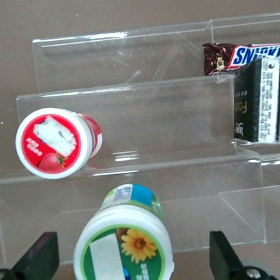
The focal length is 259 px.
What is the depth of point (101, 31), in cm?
35.4
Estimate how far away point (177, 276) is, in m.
0.383
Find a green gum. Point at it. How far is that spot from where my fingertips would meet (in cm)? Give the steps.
Where the fingertips would meet: at (135, 235), depth ~ 15.5 cm
Green gum: at (125, 262), depth ~ 13.6 cm
Forward = object depth - fingertip depth = 13.6 - 15.5 = -1.9 cm
Right of the fingertips ~ -0.4 cm
Down from the fingertips ~ 0.8 cm
Total distance = sqrt(forward**2 + right**2 + down**2) = sqrt((-1.9)**2 + (-0.4)**2 + 0.8**2) = 2.1 cm
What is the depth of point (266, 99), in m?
0.224
